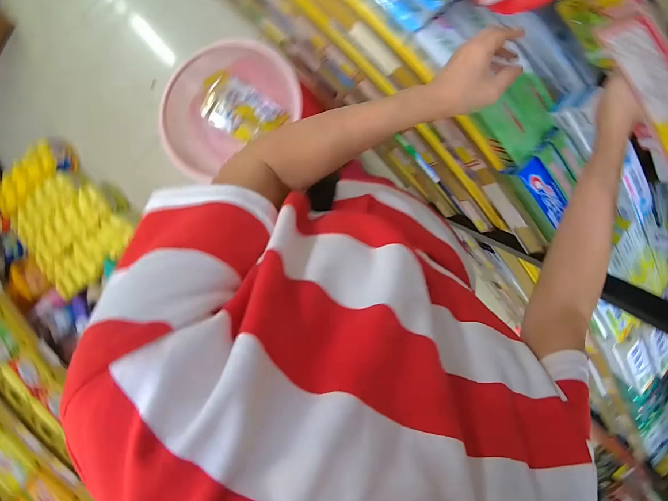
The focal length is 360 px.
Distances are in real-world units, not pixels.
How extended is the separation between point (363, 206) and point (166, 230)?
20.5 cm

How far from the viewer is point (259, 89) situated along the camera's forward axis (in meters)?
0.731

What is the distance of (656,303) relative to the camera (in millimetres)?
284

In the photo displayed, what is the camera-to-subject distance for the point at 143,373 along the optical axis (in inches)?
4.44

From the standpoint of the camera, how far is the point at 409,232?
365 mm

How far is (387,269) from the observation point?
0.226 metres

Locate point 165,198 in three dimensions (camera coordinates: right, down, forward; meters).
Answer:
(-0.127, -0.037, 0.242)

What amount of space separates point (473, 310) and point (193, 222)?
0.757 feet

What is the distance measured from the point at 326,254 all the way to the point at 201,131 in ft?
2.319

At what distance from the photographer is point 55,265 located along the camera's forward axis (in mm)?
1115

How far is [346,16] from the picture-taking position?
456 millimetres

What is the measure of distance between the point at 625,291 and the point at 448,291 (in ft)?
0.886

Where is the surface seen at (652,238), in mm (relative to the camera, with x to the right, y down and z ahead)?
(513, -11, 399)

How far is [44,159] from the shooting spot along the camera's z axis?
3.221ft

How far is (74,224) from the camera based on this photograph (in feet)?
3.491

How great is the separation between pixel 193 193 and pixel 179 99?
68.6cm

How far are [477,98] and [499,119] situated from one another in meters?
0.147

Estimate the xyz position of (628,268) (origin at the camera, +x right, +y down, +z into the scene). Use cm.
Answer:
(48.9, 3.8, 43.8)
